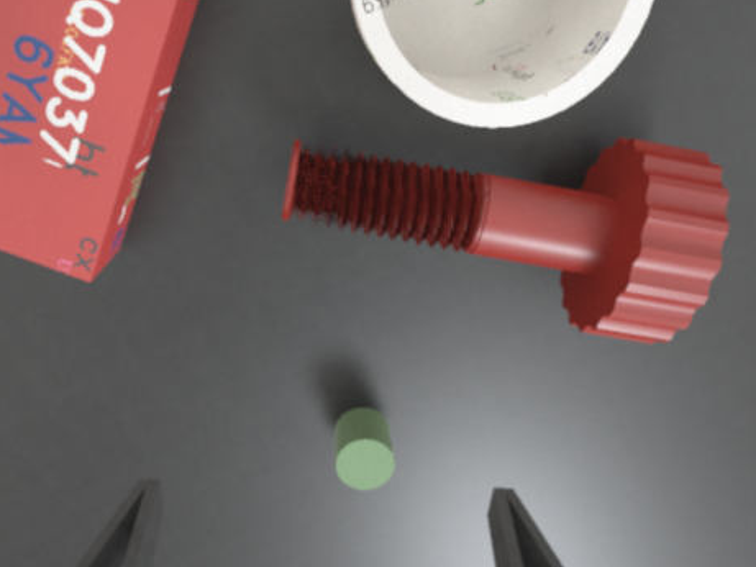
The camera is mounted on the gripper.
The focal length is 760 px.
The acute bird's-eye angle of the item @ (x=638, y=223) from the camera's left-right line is 12°.
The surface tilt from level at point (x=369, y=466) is 0°.
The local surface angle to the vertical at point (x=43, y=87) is 90°.
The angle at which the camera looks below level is 71°.
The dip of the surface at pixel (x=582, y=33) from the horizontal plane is 89°.
